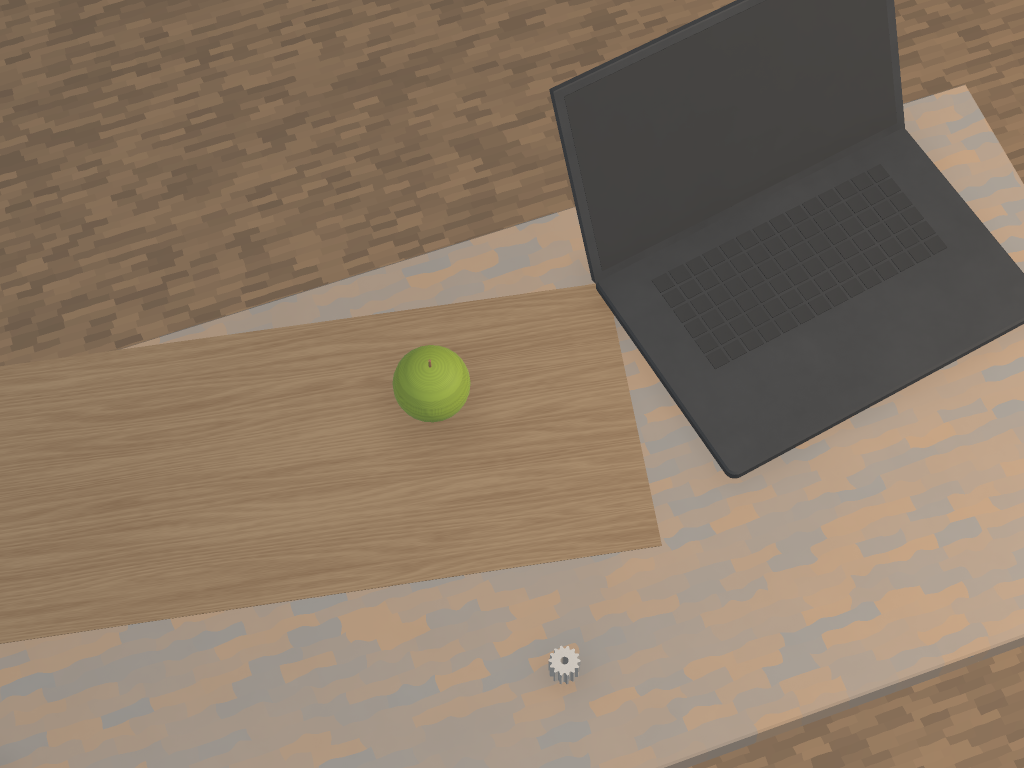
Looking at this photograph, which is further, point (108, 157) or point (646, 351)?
point (108, 157)

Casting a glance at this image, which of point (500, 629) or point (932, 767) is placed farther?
point (932, 767)

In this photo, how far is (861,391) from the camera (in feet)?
6.121

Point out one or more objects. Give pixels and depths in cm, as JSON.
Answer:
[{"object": "laptop", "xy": [776, 222], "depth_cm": 195.2}]

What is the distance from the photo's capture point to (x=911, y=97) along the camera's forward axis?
9.744ft

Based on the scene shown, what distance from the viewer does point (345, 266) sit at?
283.7 cm

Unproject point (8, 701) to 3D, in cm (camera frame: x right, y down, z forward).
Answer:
(-43.1, 27.2, 174.1)

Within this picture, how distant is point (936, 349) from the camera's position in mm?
1886

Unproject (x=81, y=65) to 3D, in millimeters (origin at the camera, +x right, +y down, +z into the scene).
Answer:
(-636, -471, 3006)

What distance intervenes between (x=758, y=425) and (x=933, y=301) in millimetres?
216

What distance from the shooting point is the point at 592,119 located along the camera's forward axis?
1816mm

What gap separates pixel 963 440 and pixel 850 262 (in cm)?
20.4

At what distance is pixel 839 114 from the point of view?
76.96 inches

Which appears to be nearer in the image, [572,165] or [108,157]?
[572,165]

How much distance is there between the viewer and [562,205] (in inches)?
113.53

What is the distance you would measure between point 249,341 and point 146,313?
3.061 feet

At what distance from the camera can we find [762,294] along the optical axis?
191.4 centimetres

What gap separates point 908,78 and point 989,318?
3.805 ft
